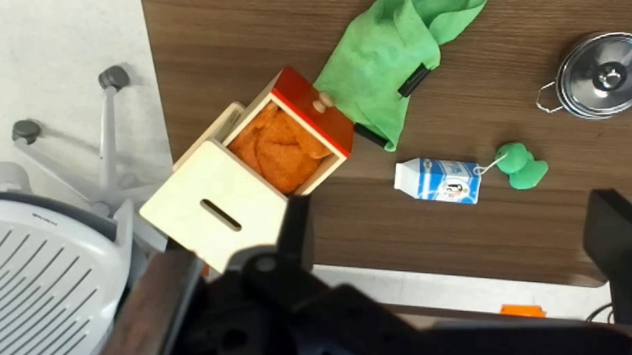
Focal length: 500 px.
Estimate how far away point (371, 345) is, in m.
0.083
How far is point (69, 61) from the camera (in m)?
1.469
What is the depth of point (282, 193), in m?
0.634
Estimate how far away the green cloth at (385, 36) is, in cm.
57.4
